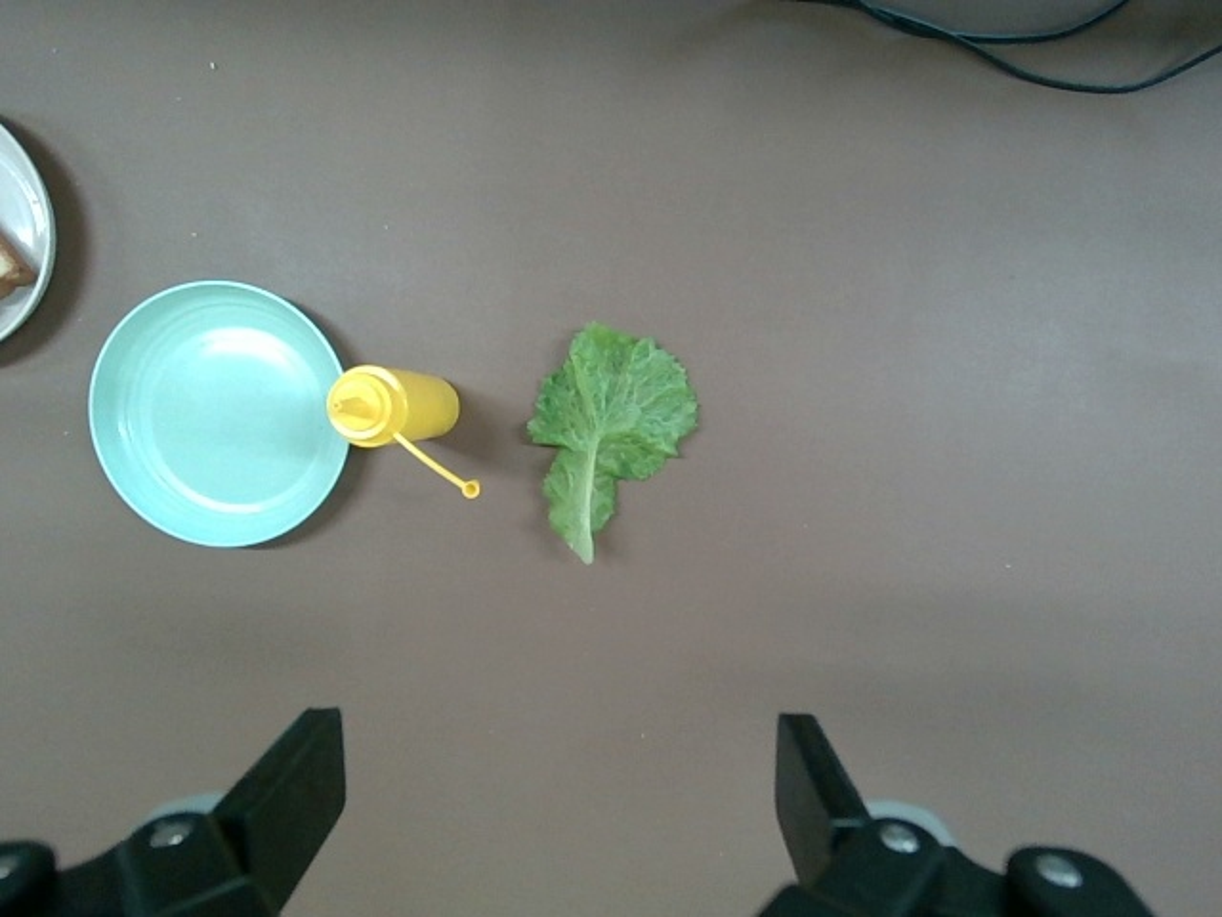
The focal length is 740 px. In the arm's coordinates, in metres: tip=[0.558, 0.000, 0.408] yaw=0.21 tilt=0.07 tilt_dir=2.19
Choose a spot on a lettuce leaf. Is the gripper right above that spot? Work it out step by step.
Lettuce leaf: at (617, 409)
Where the gripper would land: (610, 511)
Gap right in the image ≈ 0.006 m
Gap up in the image ≈ 0.077 m
Image right, in the arm's axes = (cos(yaw), sin(yaw)) = (cos(0.21), sin(0.21)) = (0.978, 0.208)
Image up, in the arm's axes = (-sin(yaw), cos(yaw)) = (-0.208, 0.978)
Move = gap right × image right + gap up × image up = 0.006 × (0.978, 0.208) + 0.077 × (-0.208, 0.978) = (-0.010, 0.077) m
New position = tip + move = (0.558, 0.000) + (-0.010, 0.077) = (0.548, 0.077) m
Length of the move = √((-0.010)² + 0.077²) = 0.078 m
Lined up (within 0.02 m)? 0.078 ≥ 0.02, so no
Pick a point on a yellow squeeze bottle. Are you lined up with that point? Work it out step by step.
Yellow squeeze bottle: at (379, 405)
Where the gripper would land: (610, 511)
Gap right in the image ≈ -0.127 m
Gap up in the image ≈ 0.079 m
Image right, in the arm's axes = (cos(yaw), sin(yaw)) = (cos(0.21), sin(0.21)) = (0.978, 0.208)
Image up, in the arm's axes = (-sin(yaw), cos(yaw)) = (-0.208, 0.978)
Move = gap right × image right + gap up × image up = -0.127 × (0.978, 0.208) + 0.079 × (-0.208, 0.978) = (-0.141, 0.051) m
New position = tip + move = (0.558, 0.000) + (-0.141, 0.051) = (0.417, 0.051) m
Length of the move = √((-0.141)² + 0.051²) = 0.150 m
Lined up (within 0.02 m)? 0.150 ≥ 0.02, so no
